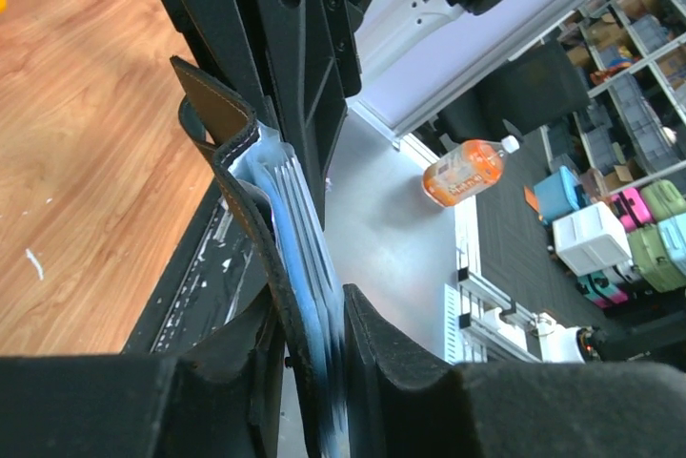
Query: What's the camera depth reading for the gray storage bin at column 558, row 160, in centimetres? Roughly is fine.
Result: 448 centimetres
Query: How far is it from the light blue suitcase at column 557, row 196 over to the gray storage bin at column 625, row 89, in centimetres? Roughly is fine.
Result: 155 centimetres
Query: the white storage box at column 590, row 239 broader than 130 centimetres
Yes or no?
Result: no
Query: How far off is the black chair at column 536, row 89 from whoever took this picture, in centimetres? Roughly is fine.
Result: 231 centimetres
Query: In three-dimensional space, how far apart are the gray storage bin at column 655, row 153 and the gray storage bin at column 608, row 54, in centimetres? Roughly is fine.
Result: 158 centimetres
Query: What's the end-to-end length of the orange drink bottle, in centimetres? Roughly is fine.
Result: 21 centimetres
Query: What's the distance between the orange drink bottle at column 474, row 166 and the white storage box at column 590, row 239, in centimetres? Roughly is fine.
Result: 313 centimetres
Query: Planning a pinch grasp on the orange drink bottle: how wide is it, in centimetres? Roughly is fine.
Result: 10 centimetres
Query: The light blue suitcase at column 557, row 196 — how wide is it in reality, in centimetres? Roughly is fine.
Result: 41 centimetres
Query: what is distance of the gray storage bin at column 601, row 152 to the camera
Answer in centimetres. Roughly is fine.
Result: 419 centimetres
